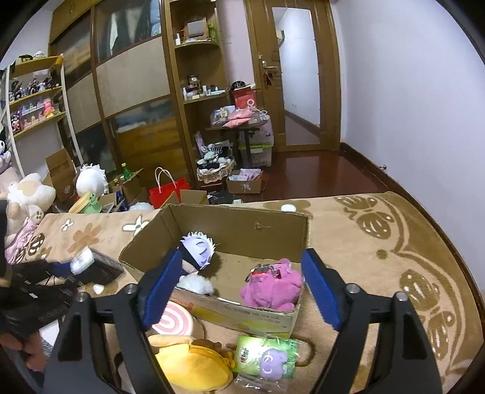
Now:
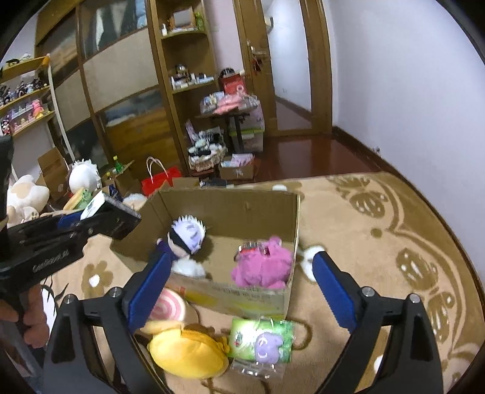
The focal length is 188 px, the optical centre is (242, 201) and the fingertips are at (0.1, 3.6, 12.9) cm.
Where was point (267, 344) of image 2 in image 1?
[272, 360]
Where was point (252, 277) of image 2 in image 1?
[262, 299]
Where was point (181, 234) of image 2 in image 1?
[190, 249]
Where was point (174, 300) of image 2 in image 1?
[181, 315]
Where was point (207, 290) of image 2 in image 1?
[216, 307]
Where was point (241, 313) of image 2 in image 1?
[248, 331]
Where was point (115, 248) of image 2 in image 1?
[123, 259]
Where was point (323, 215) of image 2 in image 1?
[331, 235]
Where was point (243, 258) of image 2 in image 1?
[254, 280]
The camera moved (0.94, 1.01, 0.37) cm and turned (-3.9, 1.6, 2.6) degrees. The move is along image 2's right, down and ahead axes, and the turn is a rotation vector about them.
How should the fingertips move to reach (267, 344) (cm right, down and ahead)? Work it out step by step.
In image 1: (272, 360)
Lens distortion: too large to triangulate
Estimated depth ≈ 15.4 cm
Right of the camera ≈ 2.7 cm
Down from the camera ≈ 15.1 cm
Offset = (right, down, depth) - fingertips = (2.7, 15.1, 15.4) - (0.1, 3.6, 12.9) = (2.6, 11.5, 2.5) cm
Between the fingers? no
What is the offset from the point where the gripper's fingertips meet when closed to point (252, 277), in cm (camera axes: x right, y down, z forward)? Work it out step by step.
In image 1: (262, 299)
Lens distortion: too large to triangulate
Estimated depth ≈ 16.3 cm
Right of the camera ≈ 0.9 cm
Down from the camera ≈ 7.1 cm
Offset = (right, down, depth) - fingertips = (0.9, 7.1, 16.3) - (0.1, 3.6, 12.9) = (0.8, 3.5, 3.4) cm
Between the fingers? no
